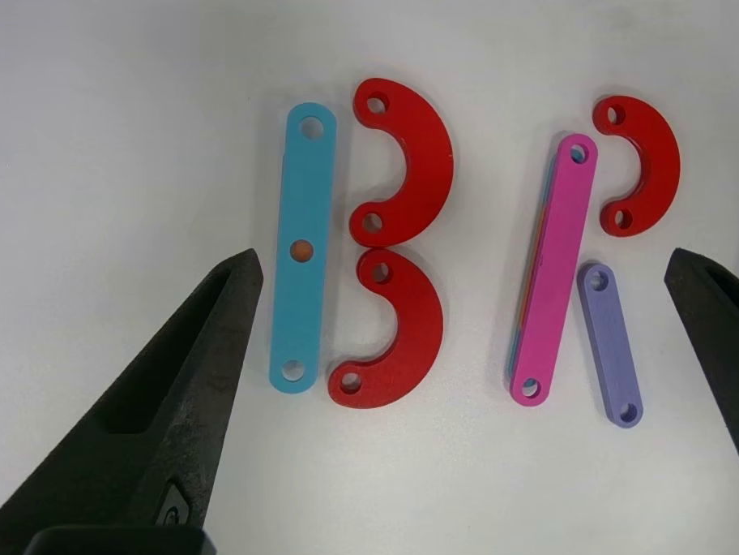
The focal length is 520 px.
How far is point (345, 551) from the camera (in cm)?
24.3
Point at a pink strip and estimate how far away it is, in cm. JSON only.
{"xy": [542, 323], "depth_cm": 24.9}
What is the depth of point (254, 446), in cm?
23.0
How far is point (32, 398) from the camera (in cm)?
20.6
